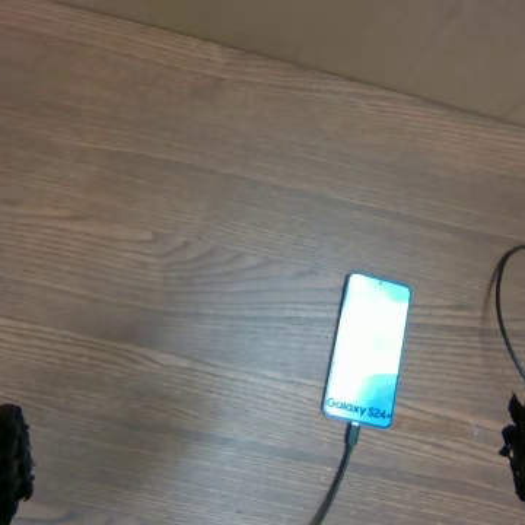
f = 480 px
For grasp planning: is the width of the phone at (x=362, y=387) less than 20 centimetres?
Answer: Yes
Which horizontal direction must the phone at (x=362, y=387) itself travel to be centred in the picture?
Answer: Left
